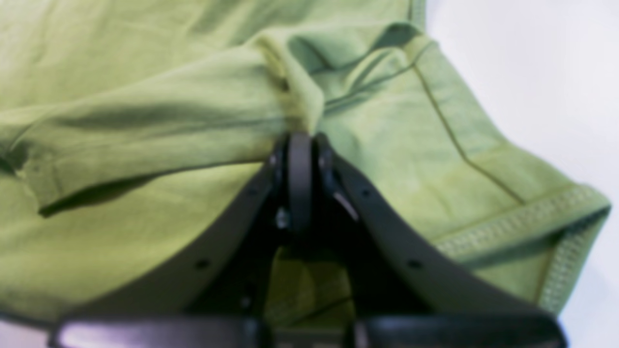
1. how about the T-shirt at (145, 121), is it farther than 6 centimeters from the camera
Yes
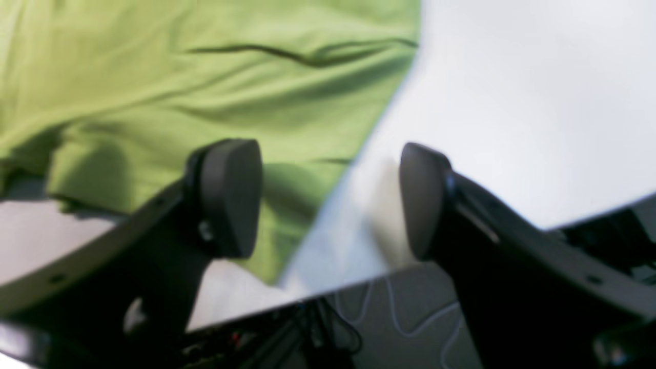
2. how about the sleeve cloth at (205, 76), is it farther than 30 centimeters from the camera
No
